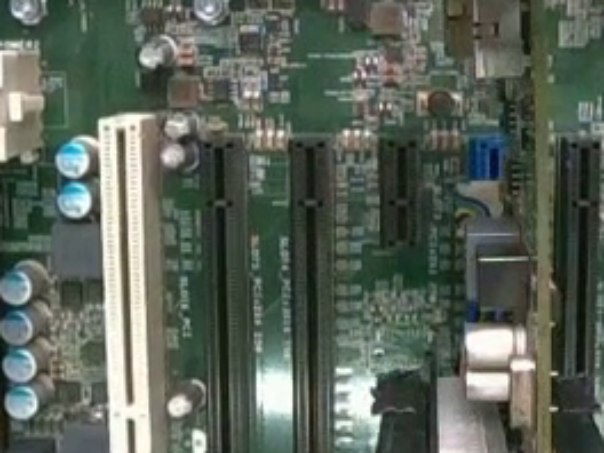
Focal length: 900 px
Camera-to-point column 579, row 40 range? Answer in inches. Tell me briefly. Looks like 7.8 in.
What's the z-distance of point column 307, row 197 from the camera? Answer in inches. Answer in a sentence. It's 7.9 in away.
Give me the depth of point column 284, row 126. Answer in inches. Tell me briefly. Estimated at 8.2 in.
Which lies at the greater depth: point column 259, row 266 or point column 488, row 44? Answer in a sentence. Point column 259, row 266 is deeper.
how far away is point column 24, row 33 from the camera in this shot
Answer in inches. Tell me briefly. Maybe 8.4 in.
